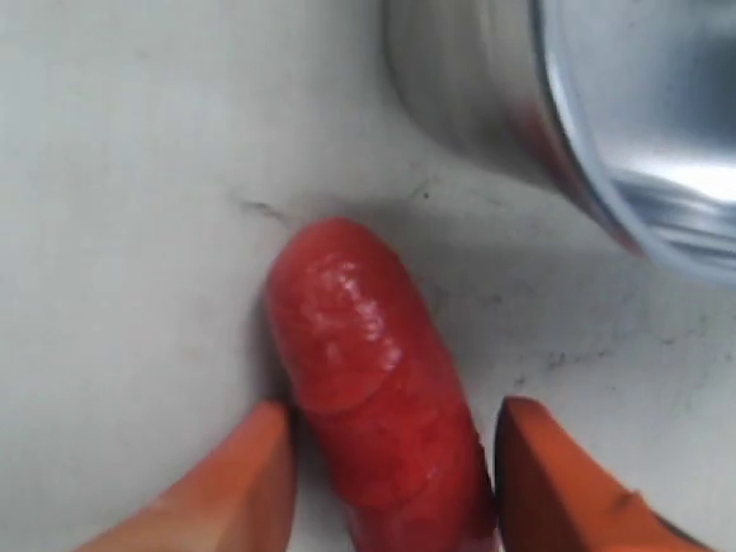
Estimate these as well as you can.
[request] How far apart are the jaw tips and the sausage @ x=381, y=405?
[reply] 2.5 cm
